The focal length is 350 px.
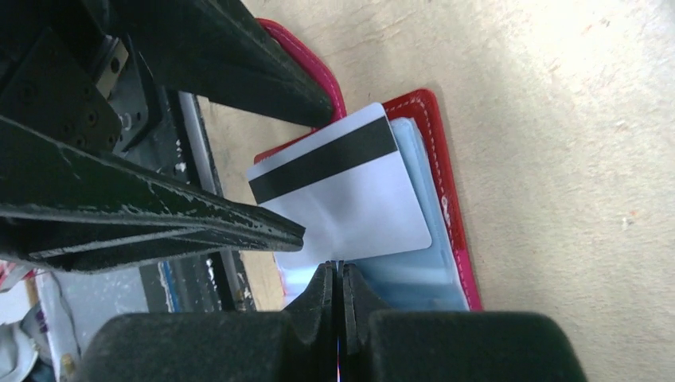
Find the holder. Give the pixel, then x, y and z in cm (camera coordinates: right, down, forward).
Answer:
(446, 175), at (3.6, -0.7, 12.1)

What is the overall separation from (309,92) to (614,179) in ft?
0.335

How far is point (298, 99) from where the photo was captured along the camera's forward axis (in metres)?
0.134

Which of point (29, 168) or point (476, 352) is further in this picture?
point (29, 168)

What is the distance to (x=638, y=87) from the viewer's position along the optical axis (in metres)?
0.089

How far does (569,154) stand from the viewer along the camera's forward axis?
0.328 ft

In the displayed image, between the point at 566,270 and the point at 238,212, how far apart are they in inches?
3.96

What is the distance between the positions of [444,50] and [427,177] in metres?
0.045

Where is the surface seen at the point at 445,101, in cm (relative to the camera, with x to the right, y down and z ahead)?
(3.6, -3.3, 12.1)

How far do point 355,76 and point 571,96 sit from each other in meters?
0.079

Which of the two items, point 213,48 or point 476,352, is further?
point 213,48

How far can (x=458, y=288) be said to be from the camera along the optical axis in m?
0.120

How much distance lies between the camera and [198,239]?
0.374 feet

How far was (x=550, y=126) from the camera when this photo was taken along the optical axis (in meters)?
0.102

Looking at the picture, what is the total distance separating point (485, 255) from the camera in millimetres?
118

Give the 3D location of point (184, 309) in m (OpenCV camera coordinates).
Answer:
(-0.120, 0.085, 0.259)

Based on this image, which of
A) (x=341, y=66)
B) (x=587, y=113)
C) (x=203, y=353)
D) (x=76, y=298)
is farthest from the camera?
(x=76, y=298)

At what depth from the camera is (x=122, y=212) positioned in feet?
0.262
